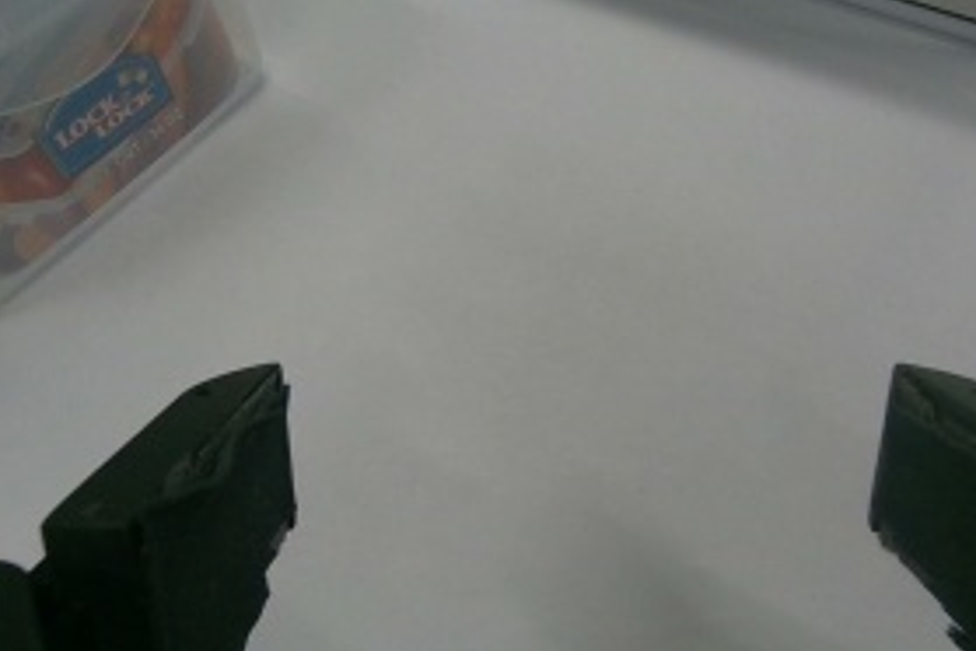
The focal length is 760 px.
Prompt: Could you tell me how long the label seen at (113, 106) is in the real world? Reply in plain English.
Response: About 3.3 cm.

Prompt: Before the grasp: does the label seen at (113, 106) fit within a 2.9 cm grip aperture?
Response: yes

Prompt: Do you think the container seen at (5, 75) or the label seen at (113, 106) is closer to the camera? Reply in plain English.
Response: The nearer one is the container.

